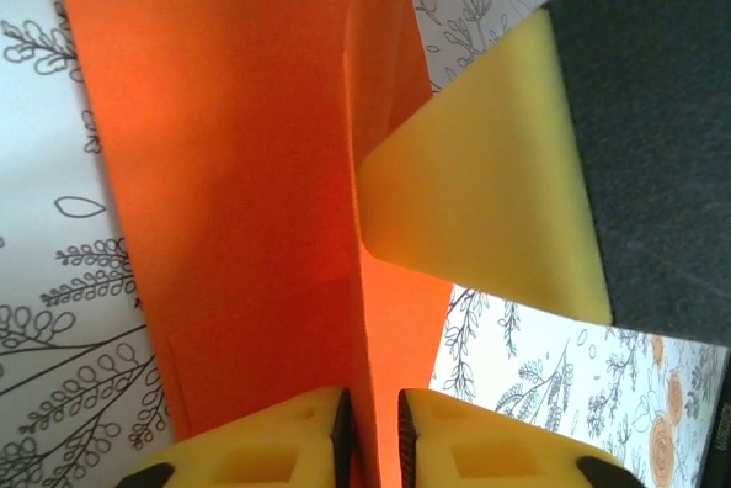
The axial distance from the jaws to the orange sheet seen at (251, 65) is 3.6 centimetres.
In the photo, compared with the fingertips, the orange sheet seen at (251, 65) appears higher.
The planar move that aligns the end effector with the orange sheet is 2.6 centimetres to the left and 6.0 centimetres up.
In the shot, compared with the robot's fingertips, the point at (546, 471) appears lower.
